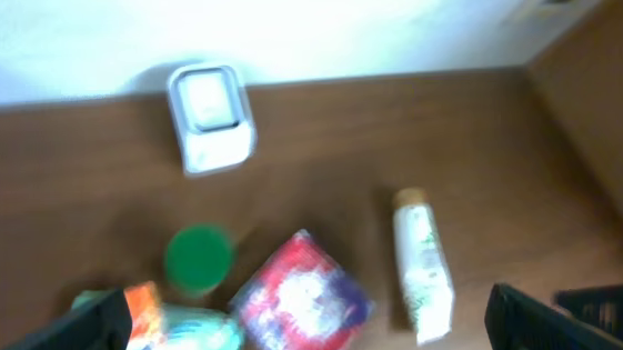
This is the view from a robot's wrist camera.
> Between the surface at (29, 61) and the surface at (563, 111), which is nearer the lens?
the surface at (29, 61)
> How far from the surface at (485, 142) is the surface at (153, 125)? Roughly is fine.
620 millimetres
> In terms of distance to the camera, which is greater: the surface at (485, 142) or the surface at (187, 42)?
the surface at (485, 142)
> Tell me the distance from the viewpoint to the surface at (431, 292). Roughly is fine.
499 millimetres
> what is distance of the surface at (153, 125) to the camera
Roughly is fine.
517 millimetres
